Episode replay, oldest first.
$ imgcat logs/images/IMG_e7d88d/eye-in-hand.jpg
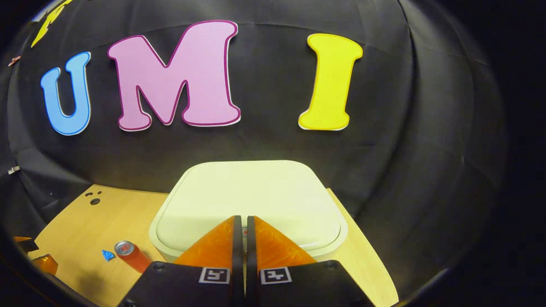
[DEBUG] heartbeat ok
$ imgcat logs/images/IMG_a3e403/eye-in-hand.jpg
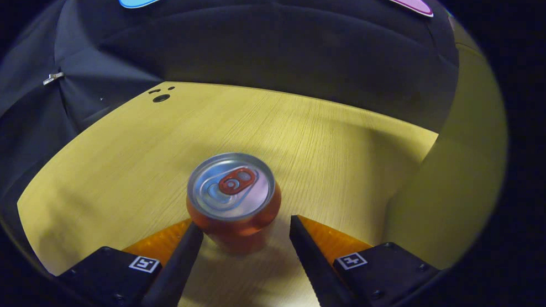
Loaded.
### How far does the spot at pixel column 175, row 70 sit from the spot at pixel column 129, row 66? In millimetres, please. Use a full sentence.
The spot at pixel column 175, row 70 lies at a distance from the spot at pixel column 129, row 66 of about 152 millimeters.

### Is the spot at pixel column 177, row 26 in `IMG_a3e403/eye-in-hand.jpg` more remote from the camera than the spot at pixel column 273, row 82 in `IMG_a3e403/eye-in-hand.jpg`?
no

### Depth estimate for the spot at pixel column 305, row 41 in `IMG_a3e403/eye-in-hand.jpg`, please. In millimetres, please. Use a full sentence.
The z-distance from the camera to the spot at pixel column 305, row 41 in `IMG_a3e403/eye-in-hand.jpg` is 201 millimeters.

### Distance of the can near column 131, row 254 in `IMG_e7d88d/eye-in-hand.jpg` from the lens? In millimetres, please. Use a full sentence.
The distance from the camera to the can near column 131, row 254 in `IMG_e7d88d/eye-in-hand.jpg` is 158 millimeters.

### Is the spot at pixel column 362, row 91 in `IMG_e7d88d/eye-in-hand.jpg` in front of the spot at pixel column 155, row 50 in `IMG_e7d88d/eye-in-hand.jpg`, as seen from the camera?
no

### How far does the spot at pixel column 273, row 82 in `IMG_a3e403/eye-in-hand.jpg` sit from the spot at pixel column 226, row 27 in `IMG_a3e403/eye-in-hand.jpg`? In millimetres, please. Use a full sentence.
The distance from the spot at pixel column 226, row 27 in `IMG_a3e403/eye-in-hand.jpg` to the spot at pixel column 273, row 82 in `IMG_a3e403/eye-in-hand.jpg` is 139 millimeters.

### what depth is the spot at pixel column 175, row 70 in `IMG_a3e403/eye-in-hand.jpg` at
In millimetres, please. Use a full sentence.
The camera is separated from the spot at pixel column 175, row 70 in `IMG_a3e403/eye-in-hand.jpg` by 291 millimeters.

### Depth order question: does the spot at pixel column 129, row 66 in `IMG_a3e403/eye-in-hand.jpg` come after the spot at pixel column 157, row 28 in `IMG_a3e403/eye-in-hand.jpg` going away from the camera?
yes

